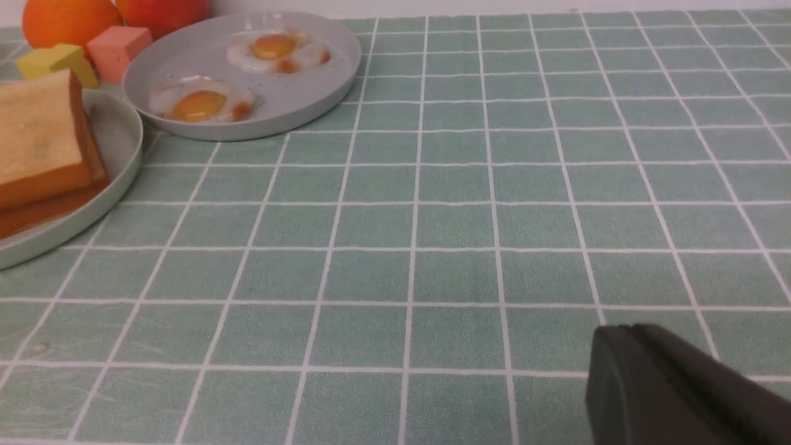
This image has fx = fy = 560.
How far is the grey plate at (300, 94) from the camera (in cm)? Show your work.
Real size ≈ 18.9 cm
Edge pixels: (124, 93), (360, 59)
Size in pixels = √((360 - 124)² + (93 - 59)²) = 238 px
Distance = focal length × real size / size in pixels = 560 × 18.9 / 238 = 44.5 cm
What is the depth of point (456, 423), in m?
0.246
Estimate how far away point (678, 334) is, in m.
0.272
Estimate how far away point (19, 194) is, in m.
0.328
